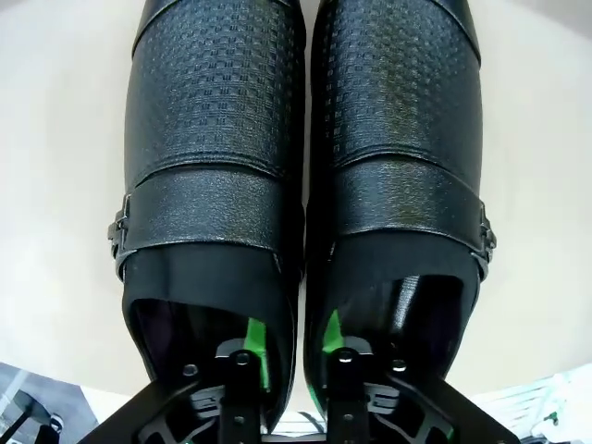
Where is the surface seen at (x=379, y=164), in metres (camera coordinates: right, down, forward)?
(0.027, -0.020, 0.105)

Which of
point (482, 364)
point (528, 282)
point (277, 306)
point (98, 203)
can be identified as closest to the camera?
point (277, 306)

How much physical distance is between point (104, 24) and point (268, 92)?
0.129 meters

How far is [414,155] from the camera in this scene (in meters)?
0.104

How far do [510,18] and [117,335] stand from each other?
352 mm

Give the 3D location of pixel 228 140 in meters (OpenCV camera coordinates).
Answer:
(-0.021, -0.027, 0.102)

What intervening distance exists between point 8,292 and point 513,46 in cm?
42.4

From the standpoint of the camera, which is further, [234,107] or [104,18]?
[104,18]

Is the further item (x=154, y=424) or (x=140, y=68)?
(x=140, y=68)

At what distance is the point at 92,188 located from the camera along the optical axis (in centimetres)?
18.2

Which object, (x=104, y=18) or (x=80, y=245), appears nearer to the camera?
(x=104, y=18)

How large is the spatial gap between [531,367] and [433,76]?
0.306 meters

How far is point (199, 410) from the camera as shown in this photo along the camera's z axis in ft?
0.294

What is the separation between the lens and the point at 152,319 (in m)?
0.116

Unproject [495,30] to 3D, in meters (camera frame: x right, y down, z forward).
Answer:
(0.122, -0.120, 0.154)

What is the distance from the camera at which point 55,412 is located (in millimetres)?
1588

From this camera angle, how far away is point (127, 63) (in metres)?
0.157

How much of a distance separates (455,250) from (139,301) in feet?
0.356

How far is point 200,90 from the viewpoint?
106 mm

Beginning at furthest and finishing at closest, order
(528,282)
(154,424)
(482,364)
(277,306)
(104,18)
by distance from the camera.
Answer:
1. (482,364)
2. (528,282)
3. (104,18)
4. (277,306)
5. (154,424)

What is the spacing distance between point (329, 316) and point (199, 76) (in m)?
0.094

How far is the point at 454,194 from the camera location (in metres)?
0.105

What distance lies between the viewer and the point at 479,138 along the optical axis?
12.3cm
